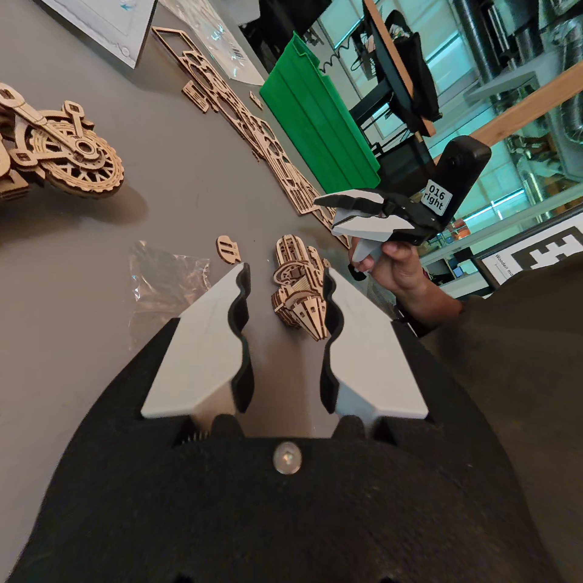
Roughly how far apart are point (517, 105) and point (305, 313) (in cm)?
307.0

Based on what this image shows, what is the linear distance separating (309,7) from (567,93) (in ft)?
7.658

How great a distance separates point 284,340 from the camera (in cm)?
22.2

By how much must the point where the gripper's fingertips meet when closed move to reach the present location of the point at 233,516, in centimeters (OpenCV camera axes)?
(-1.0, 5.4, -11.0)

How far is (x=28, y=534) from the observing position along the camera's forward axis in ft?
0.268

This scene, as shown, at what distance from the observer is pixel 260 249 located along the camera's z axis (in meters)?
0.252

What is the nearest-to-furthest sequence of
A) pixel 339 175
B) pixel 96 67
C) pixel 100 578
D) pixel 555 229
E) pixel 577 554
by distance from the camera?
pixel 100 578
pixel 577 554
pixel 96 67
pixel 339 175
pixel 555 229

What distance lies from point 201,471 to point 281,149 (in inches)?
17.95

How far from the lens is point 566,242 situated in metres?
0.679

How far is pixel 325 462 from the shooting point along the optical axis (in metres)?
0.049

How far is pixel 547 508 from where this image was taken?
16.0 centimetres

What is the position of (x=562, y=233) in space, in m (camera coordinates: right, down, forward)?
(0.761, -0.161, 0.687)

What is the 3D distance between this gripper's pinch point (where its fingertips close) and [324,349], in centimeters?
13.7

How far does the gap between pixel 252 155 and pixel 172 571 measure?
1.219 feet

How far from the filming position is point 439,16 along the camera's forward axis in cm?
476.6

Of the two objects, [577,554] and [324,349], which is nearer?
[577,554]

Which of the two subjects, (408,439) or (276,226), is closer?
(408,439)

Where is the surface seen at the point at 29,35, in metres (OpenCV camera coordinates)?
(-0.168, -0.164, 0.157)

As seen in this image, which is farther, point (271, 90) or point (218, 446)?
point (271, 90)

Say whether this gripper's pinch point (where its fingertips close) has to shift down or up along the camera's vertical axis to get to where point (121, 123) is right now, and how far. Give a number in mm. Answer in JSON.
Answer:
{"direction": "up", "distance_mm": 112}

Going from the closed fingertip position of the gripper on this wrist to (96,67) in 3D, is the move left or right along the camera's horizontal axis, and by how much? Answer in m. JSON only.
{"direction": "left", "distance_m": 0.150}

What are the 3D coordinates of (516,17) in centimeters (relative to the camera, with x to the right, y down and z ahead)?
(304.8, -372.4, 332.0)

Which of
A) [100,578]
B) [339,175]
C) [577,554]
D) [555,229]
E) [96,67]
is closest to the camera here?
[100,578]

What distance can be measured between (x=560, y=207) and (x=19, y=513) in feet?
18.025

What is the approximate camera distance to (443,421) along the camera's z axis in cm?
6.1

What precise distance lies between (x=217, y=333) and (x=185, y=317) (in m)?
0.017

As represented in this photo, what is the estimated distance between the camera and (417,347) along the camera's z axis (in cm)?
8.2
